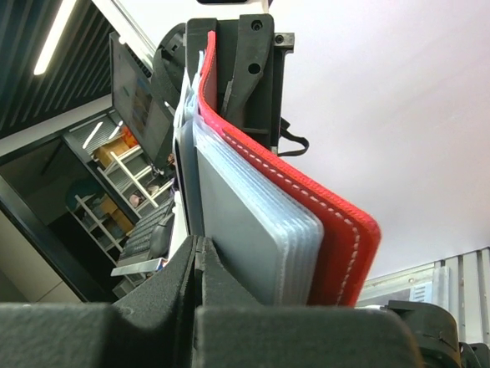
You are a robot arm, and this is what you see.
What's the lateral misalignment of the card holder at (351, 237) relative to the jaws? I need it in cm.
right 4
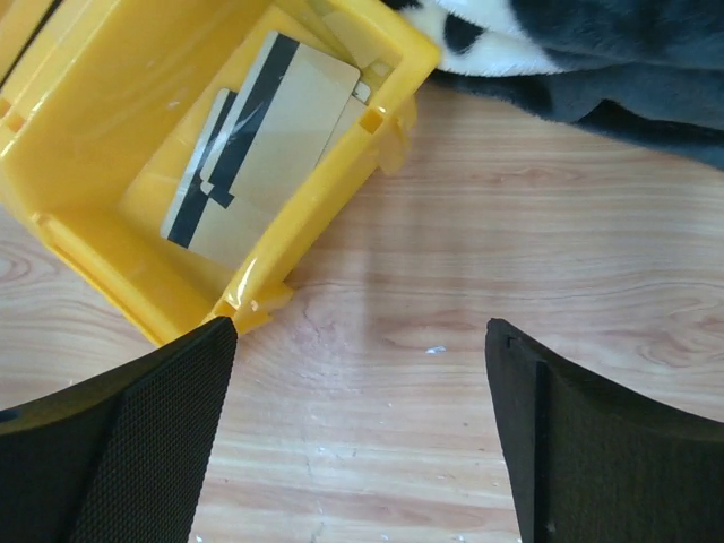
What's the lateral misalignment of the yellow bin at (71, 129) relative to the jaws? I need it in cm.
left 12
